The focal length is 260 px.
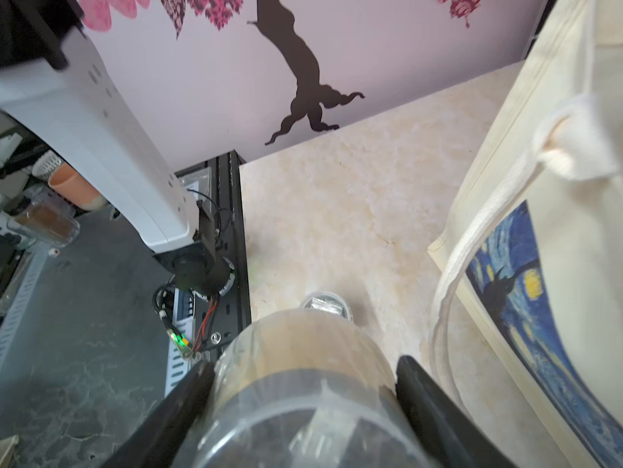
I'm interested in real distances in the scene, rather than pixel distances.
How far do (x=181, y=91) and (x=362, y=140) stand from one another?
1.244 feet

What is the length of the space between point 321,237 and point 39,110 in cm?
35.3

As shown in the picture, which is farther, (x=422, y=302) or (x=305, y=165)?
(x=305, y=165)

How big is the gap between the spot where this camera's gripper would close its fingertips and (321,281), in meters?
0.32

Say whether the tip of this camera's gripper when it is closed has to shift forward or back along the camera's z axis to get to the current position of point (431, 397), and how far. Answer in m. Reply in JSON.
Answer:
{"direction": "back", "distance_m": 0.029}

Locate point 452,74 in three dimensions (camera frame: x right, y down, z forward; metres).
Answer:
(0.326, -0.345, 0.602)

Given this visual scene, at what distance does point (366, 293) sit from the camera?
1.260 ft

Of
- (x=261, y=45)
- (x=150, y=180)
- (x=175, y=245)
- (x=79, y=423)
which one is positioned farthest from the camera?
(x=261, y=45)

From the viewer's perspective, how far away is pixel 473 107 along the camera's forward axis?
1.719ft

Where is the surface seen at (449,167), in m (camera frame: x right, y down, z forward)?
(0.244, -0.110, 0.464)

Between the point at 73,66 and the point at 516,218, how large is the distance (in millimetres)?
326

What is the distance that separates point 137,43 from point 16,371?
56.7 cm

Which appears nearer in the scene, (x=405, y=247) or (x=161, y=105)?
(x=405, y=247)

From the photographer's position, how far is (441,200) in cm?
43.3

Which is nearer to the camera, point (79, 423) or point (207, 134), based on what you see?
point (79, 423)

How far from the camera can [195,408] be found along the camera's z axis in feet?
0.23

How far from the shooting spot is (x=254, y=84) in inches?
21.02

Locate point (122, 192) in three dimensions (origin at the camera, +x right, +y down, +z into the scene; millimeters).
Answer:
(-171, -35, 233)

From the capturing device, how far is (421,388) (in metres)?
0.07

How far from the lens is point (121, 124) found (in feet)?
0.69

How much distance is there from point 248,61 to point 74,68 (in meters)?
0.39

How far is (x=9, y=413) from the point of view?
412 millimetres

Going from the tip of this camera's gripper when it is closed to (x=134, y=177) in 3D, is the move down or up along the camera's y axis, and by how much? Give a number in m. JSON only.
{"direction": "up", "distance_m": 0.094}

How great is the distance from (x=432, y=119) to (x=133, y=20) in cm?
56.4

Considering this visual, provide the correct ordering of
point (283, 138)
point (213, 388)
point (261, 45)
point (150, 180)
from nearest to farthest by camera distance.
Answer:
point (213, 388) < point (150, 180) < point (261, 45) < point (283, 138)

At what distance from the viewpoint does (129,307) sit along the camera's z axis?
46.3cm

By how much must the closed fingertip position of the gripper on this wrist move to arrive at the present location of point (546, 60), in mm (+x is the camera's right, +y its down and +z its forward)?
(133, -139, 50)
